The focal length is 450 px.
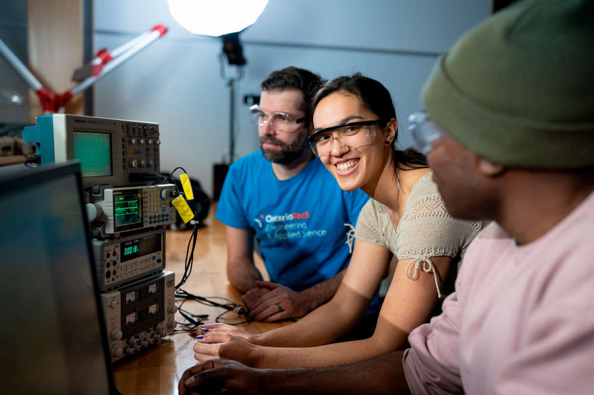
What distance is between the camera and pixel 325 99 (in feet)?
4.20

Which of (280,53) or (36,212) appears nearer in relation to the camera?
(36,212)

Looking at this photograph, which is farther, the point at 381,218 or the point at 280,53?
the point at 280,53

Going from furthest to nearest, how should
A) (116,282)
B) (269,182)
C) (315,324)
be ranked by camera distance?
(269,182), (315,324), (116,282)

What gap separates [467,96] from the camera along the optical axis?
0.57 m

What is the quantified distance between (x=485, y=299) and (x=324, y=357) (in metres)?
0.51

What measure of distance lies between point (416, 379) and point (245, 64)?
306cm

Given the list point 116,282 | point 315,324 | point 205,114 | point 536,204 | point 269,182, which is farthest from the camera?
point 205,114

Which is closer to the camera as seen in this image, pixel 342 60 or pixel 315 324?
pixel 315 324

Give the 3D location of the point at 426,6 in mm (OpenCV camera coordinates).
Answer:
(1220, -1803, 4207)

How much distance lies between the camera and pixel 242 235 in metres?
1.87

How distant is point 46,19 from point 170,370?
10.1 ft

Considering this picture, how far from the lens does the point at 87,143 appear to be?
99cm

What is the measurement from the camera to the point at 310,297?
4.82 feet

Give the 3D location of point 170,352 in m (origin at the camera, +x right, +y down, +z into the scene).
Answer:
(-0.32, 0.39, 1.12)

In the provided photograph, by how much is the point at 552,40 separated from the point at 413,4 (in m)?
4.07

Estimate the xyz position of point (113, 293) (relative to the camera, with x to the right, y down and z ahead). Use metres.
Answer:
(-0.41, 0.22, 1.01)

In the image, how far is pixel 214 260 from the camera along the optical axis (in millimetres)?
2008

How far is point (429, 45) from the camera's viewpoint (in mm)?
4273

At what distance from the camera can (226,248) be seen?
224 cm

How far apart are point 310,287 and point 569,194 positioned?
3.74ft

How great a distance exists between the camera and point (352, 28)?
404 cm

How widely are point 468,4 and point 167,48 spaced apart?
2878mm
